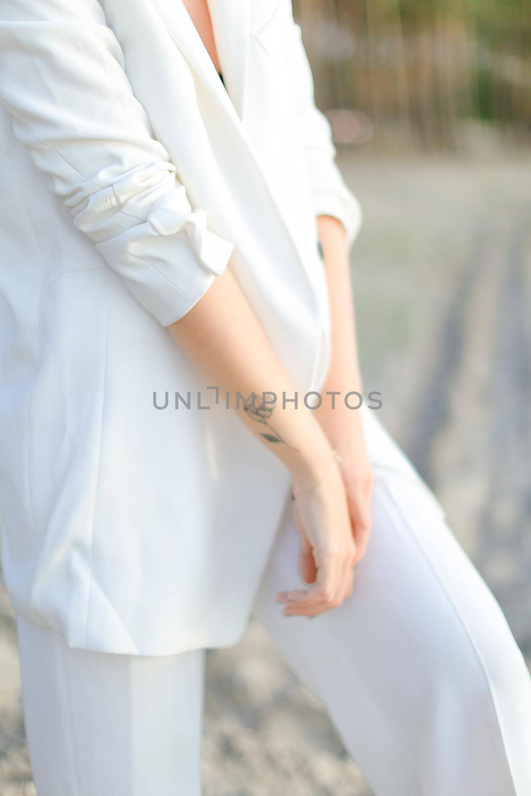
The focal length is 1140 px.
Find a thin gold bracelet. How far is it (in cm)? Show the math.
Pixel: (319, 482)
Edge pixels: (292, 500), (340, 456)
Apparent size = sqrt((340 - 292)**2 + (500 - 456)**2) = 65 px
Real size ~ 5.8 cm
Depth = focal length * real size / apparent size = 1140 * 5.8 / 65 = 101.7 cm
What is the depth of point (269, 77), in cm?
95.3
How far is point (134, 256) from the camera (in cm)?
87.2
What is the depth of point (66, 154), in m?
0.855
